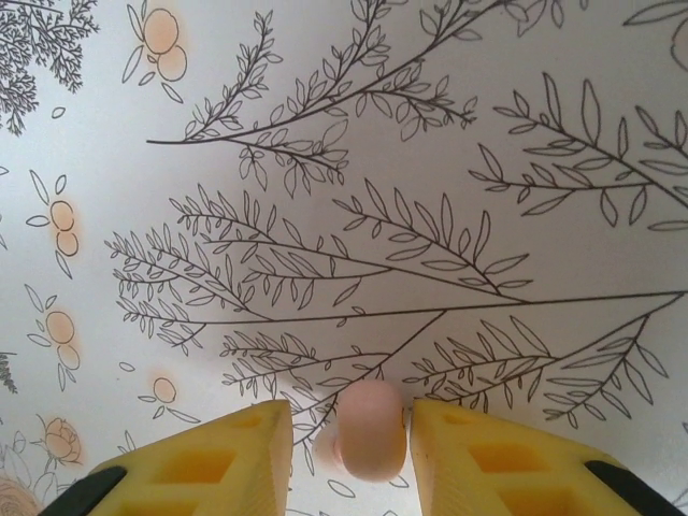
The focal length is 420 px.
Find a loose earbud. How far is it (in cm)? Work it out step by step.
Position in the image: (371, 430)
Endpoints: (360, 381), (360, 478)
Span in the image = 478 - 381 = 97 px
Actual span ~ 2.2 cm
Distance from the camera = focal length * actual span / span in the image = 420 * 2.2 / 97 = 9.5 cm
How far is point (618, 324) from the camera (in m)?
0.075
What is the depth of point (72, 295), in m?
0.127
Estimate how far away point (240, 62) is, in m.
0.091
